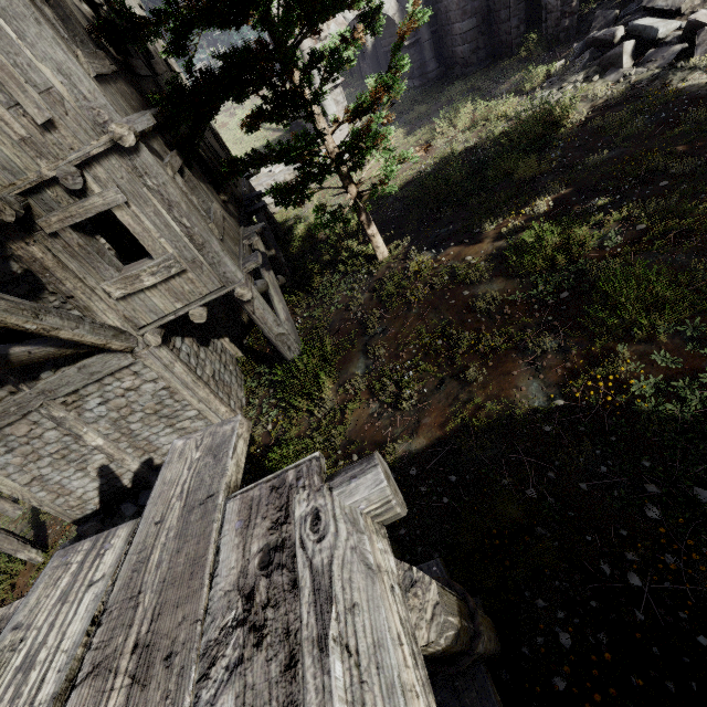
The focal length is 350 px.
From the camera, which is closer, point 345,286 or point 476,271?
point 476,271

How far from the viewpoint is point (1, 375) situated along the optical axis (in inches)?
257

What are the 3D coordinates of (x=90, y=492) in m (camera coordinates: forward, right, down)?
(8.80, -6.56, 3.45)

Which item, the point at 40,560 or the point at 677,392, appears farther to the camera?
the point at 40,560

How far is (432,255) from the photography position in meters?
8.66

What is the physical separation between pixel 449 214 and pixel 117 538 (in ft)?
32.4

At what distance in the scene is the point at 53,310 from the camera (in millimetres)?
5328

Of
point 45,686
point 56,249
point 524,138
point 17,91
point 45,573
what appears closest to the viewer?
point 45,686

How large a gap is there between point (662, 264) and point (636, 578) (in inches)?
168

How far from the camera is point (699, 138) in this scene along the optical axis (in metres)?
6.43

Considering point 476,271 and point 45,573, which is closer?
point 45,573

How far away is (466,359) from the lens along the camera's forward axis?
6191mm

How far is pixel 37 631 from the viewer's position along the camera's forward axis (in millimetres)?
1423

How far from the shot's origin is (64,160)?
5.05 m

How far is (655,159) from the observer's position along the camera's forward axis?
256 inches

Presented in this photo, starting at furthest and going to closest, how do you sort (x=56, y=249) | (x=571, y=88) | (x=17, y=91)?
(x=571, y=88), (x=56, y=249), (x=17, y=91)

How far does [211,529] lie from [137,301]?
6.29m

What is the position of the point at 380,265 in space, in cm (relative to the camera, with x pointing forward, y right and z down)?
(980, 75, -244)

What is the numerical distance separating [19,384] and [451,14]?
20807 millimetres

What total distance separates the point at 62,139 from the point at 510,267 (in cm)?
750

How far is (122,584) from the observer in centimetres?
146

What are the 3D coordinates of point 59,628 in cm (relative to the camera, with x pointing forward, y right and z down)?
(140, -116, 109)

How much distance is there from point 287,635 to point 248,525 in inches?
19.4
